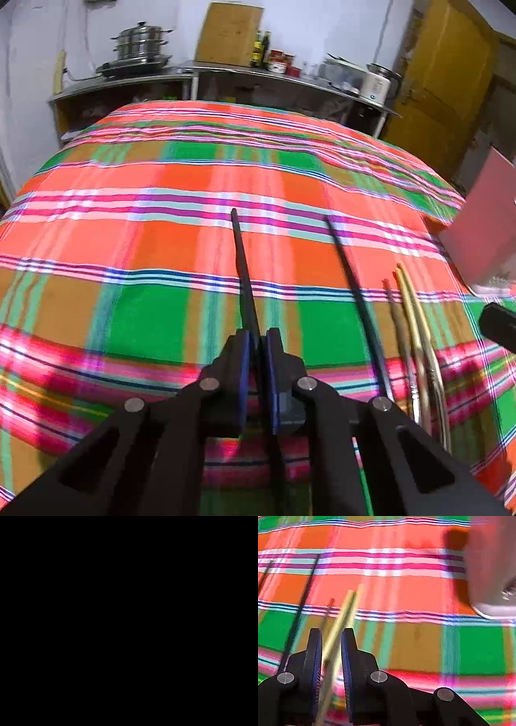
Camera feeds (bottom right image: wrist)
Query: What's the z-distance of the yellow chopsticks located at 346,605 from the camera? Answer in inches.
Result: From the viewpoint of this photo, the yellow chopsticks located at 346,605 is 7.9 inches away.
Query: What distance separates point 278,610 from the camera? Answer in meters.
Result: Relative to the camera, point 278,610 sits at a depth of 0.207 meters.
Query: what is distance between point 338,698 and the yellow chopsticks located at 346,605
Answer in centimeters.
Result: The straight-line distance between point 338,698 and the yellow chopsticks located at 346,605 is 8.7 centimeters.
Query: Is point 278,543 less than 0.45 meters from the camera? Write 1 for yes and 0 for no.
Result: 1
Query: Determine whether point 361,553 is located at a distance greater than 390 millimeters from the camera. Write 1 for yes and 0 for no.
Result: 0
